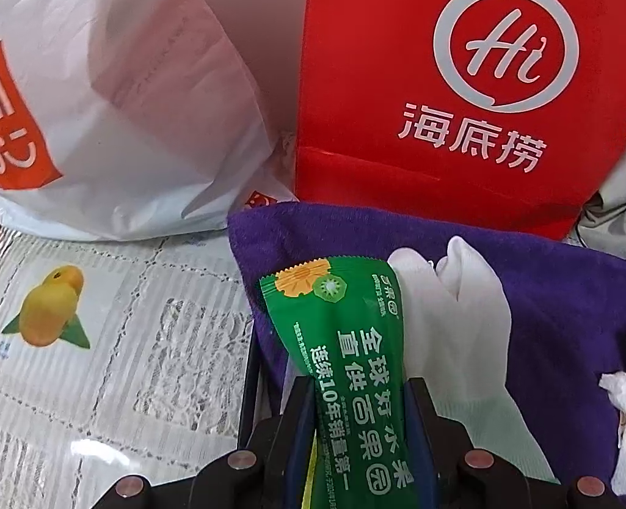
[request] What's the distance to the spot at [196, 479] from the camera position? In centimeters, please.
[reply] 7 cm.
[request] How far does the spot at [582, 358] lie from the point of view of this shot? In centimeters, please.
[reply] 21 cm.
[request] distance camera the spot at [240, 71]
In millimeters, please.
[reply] 211 mm.
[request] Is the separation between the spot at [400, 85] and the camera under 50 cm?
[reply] Yes.
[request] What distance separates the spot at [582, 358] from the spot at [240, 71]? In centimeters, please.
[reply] 30 cm.
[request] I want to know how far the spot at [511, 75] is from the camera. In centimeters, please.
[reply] 18 cm.
